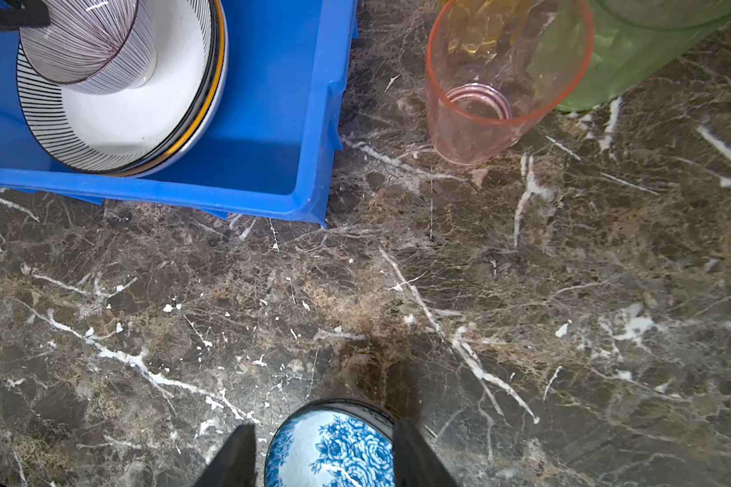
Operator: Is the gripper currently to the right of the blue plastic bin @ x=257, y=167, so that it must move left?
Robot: yes
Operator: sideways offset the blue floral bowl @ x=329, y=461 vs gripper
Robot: 0.2 inches to the right
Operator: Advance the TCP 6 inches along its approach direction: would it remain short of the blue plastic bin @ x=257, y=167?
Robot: yes
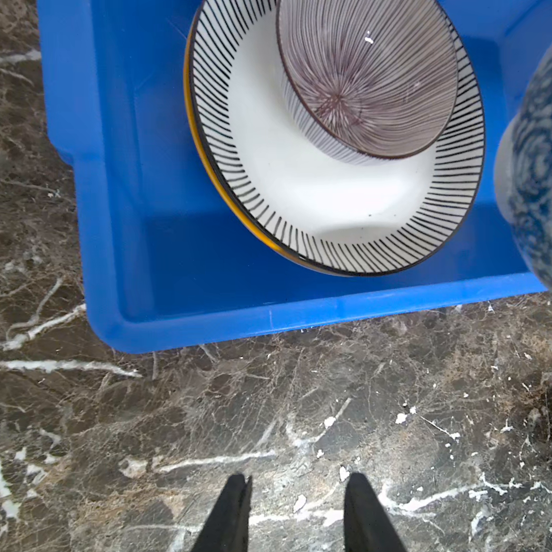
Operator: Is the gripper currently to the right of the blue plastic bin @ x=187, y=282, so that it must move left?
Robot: yes
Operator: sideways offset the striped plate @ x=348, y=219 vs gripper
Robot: 1.6 inches to the right
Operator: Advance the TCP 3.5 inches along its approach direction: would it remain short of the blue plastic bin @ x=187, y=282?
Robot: yes
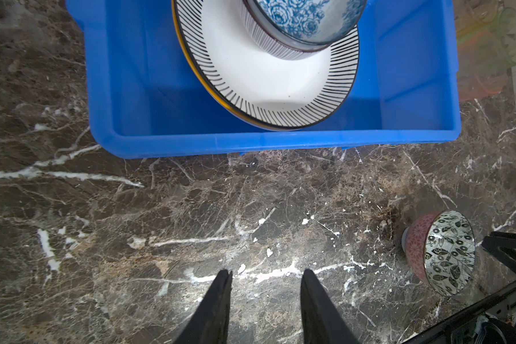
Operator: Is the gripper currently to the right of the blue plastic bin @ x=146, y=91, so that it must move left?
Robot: yes
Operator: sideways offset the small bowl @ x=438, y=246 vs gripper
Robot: 11.8 inches to the right
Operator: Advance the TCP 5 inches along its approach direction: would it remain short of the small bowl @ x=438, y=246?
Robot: yes
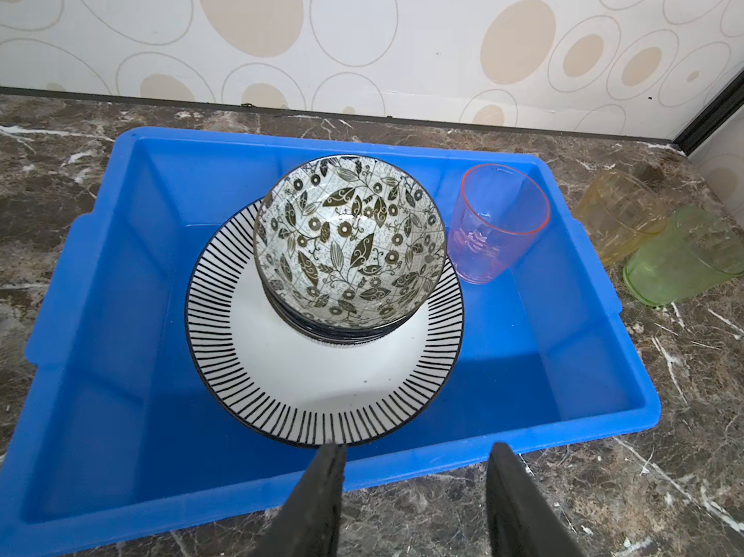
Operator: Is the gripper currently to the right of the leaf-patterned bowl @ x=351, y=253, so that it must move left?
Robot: yes
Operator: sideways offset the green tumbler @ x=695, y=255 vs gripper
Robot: 11.1 inches to the right
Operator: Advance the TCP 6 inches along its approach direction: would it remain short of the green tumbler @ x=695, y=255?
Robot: yes
